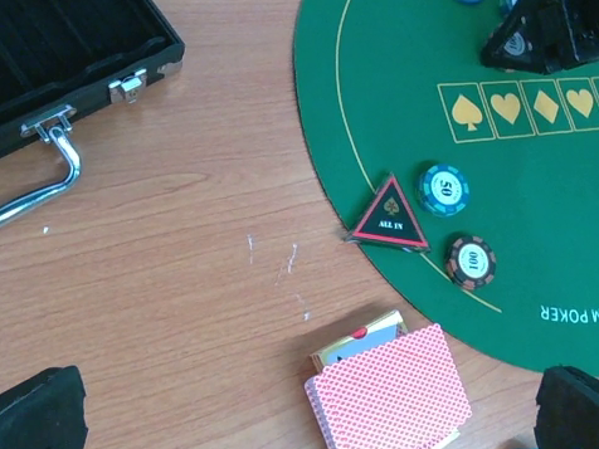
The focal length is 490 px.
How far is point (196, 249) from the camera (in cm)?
32.9
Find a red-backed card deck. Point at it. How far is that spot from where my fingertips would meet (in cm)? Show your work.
Where the fingertips would meet: pixel (311, 398), depth ≈ 9.5 cm
Red-backed card deck: pixel (389, 401), depth ≈ 30.3 cm
Forward = object depth - fingertip depth = 30.3 - 9.5 = 20.8 cm
Right of the fingertips ≈ 5.0 cm
Down from the fingertips ≈ 7.7 cm
Total distance = sqrt(forward^2 + right^2 + down^2) = sqrt(20.8^2 + 5.0^2 + 7.7^2) = 22.7 cm
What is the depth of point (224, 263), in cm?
33.2
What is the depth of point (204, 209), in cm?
33.9
